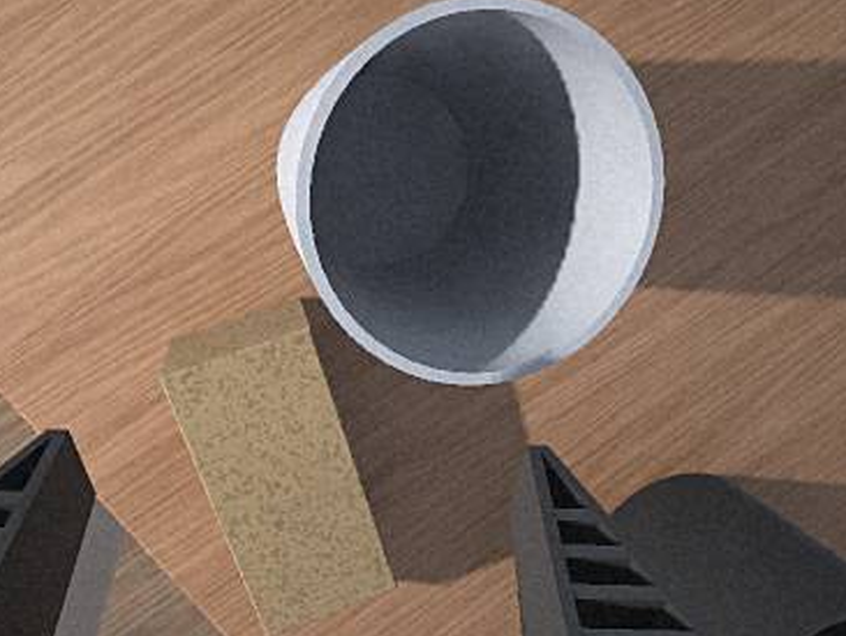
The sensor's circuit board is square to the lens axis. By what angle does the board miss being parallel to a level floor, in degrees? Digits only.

20

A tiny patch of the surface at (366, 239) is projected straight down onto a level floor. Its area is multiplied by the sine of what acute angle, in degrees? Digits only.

90

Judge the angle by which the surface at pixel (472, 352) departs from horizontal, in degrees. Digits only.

90

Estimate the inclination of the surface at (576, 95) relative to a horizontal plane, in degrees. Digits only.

90

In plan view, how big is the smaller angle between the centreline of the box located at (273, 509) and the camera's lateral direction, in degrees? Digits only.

74

